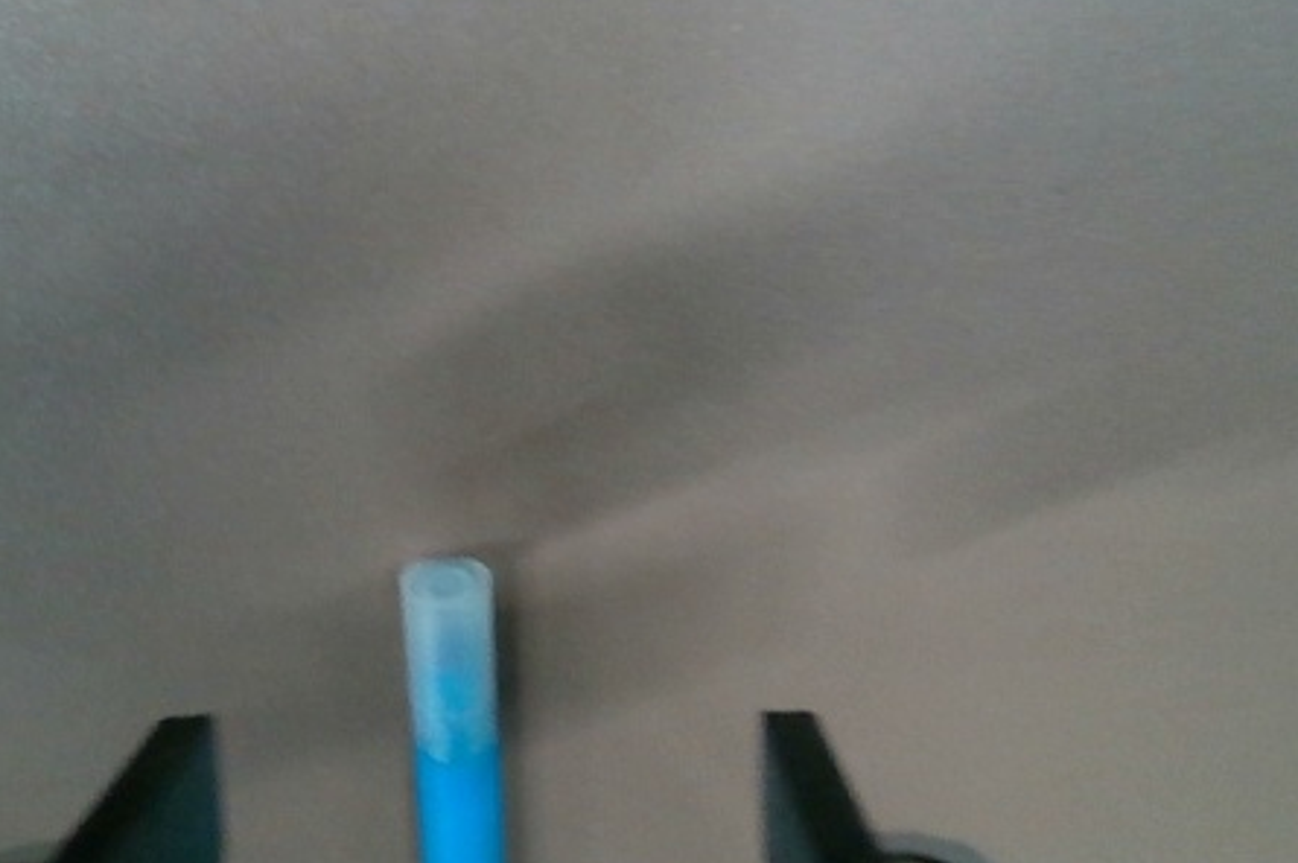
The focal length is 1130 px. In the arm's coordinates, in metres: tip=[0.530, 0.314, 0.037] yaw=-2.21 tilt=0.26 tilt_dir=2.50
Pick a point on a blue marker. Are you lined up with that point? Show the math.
Blue marker: at (444, 590)
Going straight down, the gripper lands at: (500, 593)
Error right in the image: about -0.010 m
Error up in the image: about 0.002 m
Image right, in the arm's axes = (cos(yaw), sin(yaw)) = (cos(-2.21), sin(-2.21)) = (-0.597, -0.803)
Image up, in the arm's axes = (-sin(yaw), cos(yaw)) = (0.803, -0.597)
Move = error right * image right + error up * image up = -0.010 * (-0.597, -0.803) + 0.002 * (0.803, -0.597) = (0.008, 0.007) m
Goal = tip + move = (0.530, 0.314) + (0.008, 0.007) = (0.538, 0.321) m
Distance to move = sqrt(0.008^2 + 0.007^2) = 0.011 m
Lined up (within 0.02 m)? 0.011 < 0.02, so yes
